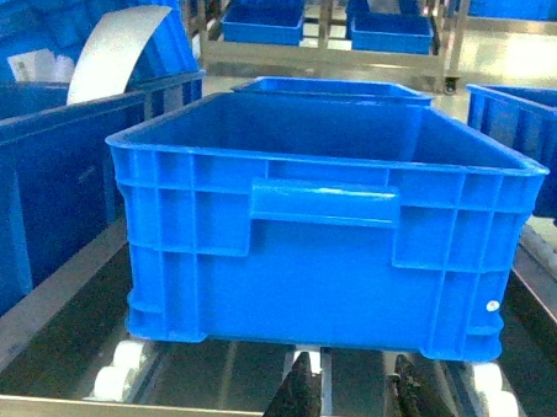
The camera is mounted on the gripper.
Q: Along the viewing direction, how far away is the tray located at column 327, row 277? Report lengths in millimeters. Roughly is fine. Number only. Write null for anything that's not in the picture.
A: 367
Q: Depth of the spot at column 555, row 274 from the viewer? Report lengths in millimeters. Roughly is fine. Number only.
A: 561
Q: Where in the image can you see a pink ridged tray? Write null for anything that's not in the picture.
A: null
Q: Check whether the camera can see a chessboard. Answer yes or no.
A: no
